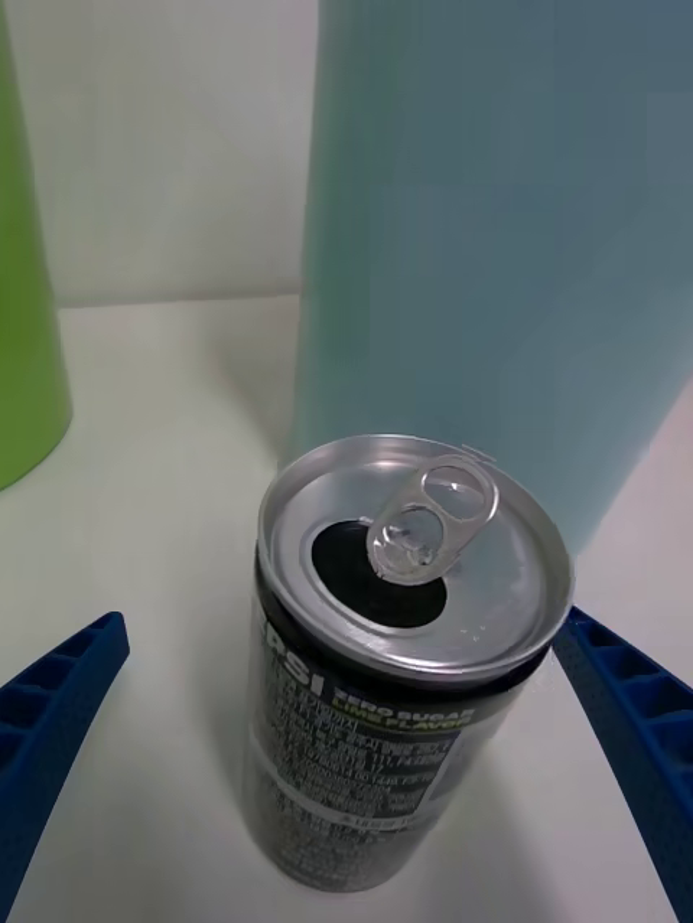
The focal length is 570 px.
Input: Ignore everything else; how wide is the can?
Output: 5 cm
Input: Could you work out the distance between the can near (389, 616) and the lime green bin near (35, 398)?
Output: 20 cm
Input: Of the two, the lime green bin and the can, which one is farther back?
Output: the lime green bin
